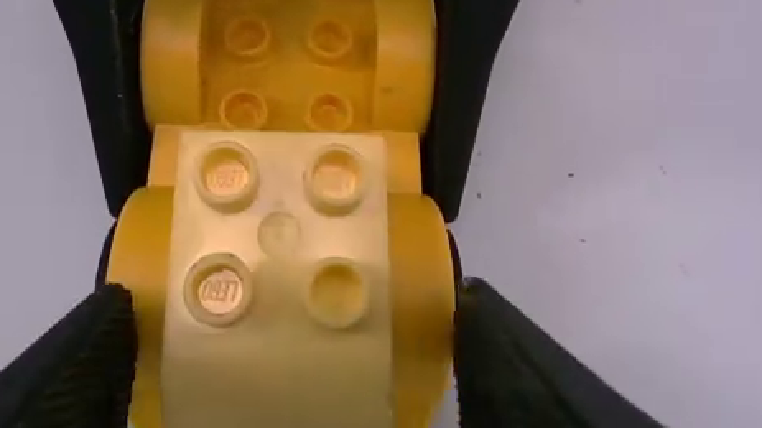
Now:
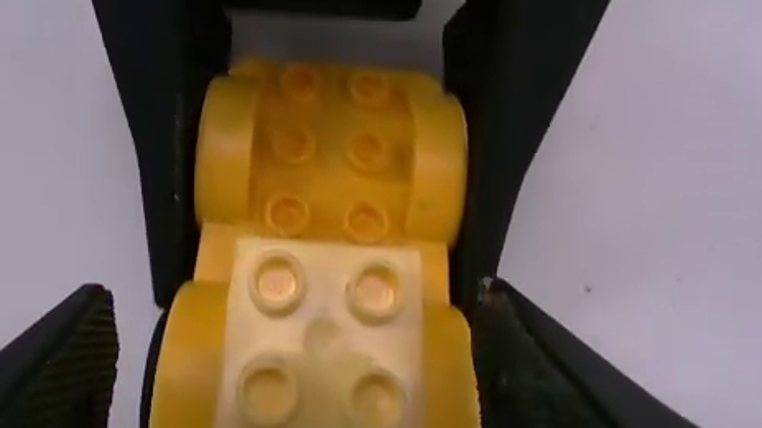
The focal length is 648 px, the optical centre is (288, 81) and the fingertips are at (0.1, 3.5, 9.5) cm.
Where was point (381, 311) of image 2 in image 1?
[341, 199]
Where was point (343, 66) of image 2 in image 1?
out of view
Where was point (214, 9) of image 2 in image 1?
out of view
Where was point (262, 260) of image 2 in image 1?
[208, 152]
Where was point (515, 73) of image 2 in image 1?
out of view
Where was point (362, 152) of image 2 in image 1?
[323, 39]
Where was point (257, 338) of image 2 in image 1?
[206, 234]
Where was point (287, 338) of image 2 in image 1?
[239, 233]
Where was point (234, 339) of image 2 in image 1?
[181, 237]
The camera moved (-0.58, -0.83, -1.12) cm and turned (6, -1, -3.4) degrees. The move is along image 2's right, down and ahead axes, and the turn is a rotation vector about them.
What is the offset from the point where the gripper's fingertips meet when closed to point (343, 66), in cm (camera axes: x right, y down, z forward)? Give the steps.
Match in image 1: out of view, so can't triangulate
Depth by eye ≈ 13.0 cm
Right of the camera = (x − centre x) × depth ÷ focal length = (343 − 288) × 13.0 ÷ 648 = 1.1 cm
Down from the camera = (y − centre y) × depth ÷ focal length = (66 − 81) × 13.0 ÷ 648 = -0.3 cm
From the fingertips = (right, down, depth) − fingertips = (1.1, -0.3, 13.0) − (0.1, 3.5, 9.5) = (1.0, -3.8, 3.5) cm
Between the fingers? no
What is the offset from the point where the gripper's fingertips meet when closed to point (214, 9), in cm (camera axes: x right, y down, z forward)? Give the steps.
Match in image 1: out of view, so can't triangulate
Depth by eye ≈ 14.9 cm
Right of the camera = (x − centre x) × depth ÷ focal length = (214 − 288) × 14.9 ÷ 648 = -1.7 cm
Down from the camera = (y − centre y) × depth ÷ focal length = (9 − 81) × 14.9 ÷ 648 = -1.7 cm
From the fingertips = (right, down, depth) − fingertips = (-1.7, -1.7, 14.9) − (0.1, 3.5, 9.5) = (-1.8, -5.2, 5.4) cm
Between the fingers? no
